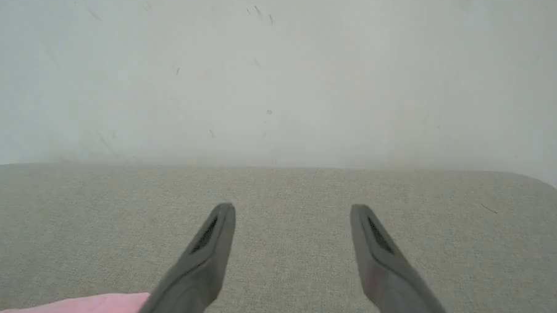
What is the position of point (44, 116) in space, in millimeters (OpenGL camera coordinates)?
(-514, 86, -688)

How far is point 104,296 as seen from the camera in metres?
0.291

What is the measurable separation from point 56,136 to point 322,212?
670 mm

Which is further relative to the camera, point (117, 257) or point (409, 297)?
point (117, 257)

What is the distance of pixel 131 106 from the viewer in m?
0.618

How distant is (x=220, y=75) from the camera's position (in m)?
0.536

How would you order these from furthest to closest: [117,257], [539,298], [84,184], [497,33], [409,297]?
1. [84,184]
2. [497,33]
3. [117,257]
4. [539,298]
5. [409,297]

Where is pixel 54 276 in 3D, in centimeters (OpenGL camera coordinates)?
(-24.8, -13.3, -33.4)

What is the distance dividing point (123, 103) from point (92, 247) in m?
0.342

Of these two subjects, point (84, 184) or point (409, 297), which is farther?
point (84, 184)

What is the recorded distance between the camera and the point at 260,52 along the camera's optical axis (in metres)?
0.496

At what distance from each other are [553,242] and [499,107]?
0.231 m

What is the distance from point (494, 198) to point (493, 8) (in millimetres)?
250

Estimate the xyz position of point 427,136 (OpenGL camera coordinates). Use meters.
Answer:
(0.258, 0.034, -0.520)

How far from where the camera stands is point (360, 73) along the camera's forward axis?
1.576 feet

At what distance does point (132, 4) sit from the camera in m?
0.495

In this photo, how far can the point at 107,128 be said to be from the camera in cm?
67.1

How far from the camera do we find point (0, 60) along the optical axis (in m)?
0.617

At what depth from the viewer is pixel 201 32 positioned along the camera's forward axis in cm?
49.8

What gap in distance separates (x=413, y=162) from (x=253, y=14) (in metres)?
0.374

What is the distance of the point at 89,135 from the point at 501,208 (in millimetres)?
783

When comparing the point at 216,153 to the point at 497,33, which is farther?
the point at 216,153

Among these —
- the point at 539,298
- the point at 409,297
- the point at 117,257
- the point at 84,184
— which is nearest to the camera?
the point at 409,297
